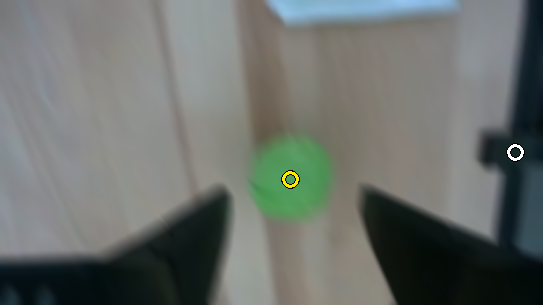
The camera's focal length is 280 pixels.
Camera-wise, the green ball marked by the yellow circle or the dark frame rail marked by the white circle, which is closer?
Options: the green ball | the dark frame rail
the green ball
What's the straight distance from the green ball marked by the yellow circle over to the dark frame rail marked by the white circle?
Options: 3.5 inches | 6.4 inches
6.4 inches
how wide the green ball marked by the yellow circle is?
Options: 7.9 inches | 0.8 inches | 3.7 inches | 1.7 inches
1.7 inches
